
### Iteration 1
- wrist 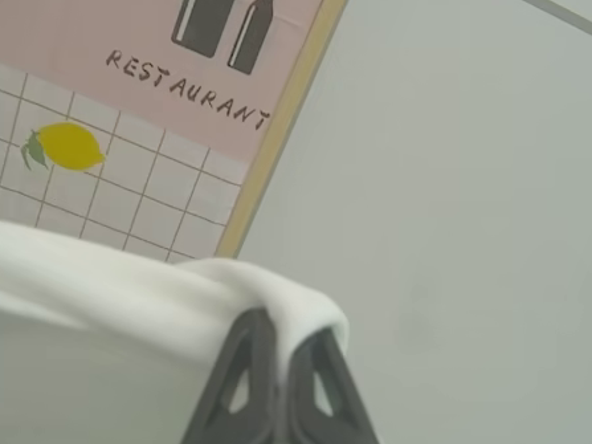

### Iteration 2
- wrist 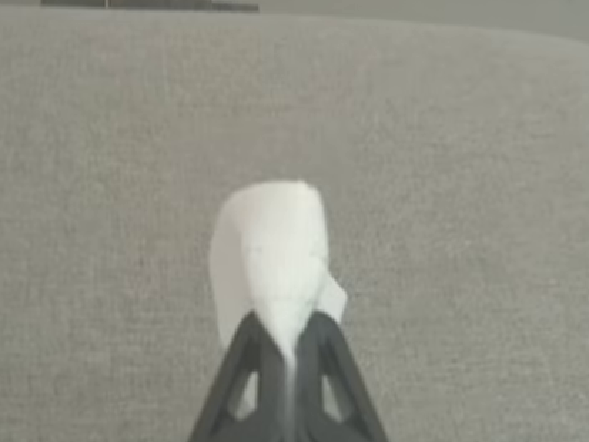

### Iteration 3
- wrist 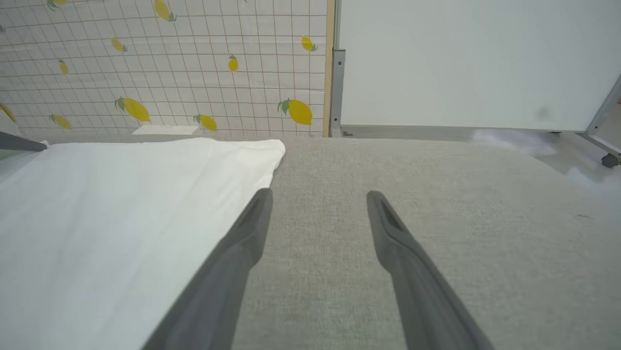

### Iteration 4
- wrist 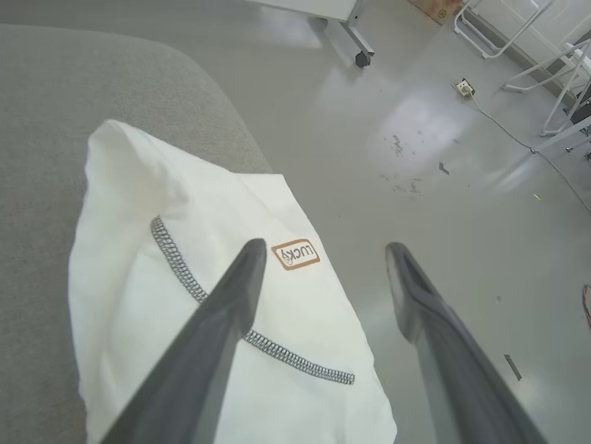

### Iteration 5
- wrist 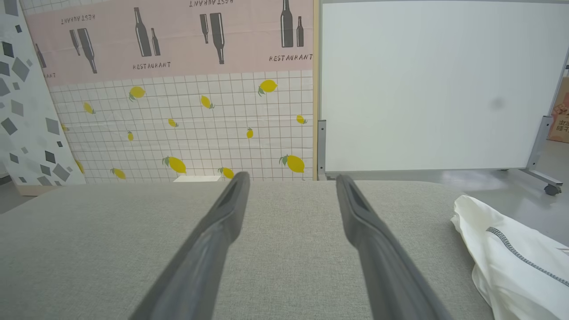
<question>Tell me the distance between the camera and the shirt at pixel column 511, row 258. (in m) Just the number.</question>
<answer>0.246</answer>
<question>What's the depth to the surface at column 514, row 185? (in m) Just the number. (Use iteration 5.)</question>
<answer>1.105</answer>
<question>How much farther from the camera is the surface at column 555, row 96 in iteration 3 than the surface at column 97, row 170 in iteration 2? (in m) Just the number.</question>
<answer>0.642</answer>
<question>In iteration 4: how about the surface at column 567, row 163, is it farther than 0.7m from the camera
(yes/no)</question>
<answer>Yes</answer>
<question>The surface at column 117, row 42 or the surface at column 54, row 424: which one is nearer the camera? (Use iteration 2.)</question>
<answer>surface at column 54, row 424</answer>
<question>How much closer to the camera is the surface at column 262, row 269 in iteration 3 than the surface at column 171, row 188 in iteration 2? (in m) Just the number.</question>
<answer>0.080</answer>
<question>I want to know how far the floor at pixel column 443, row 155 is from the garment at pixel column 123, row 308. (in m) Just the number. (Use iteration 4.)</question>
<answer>1.177</answer>
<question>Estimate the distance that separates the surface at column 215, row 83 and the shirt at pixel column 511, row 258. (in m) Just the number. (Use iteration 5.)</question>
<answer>0.979</answer>
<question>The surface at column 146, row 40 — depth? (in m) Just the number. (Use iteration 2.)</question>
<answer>0.295</answer>
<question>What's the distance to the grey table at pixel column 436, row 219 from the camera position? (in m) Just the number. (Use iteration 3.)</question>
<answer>0.210</answer>
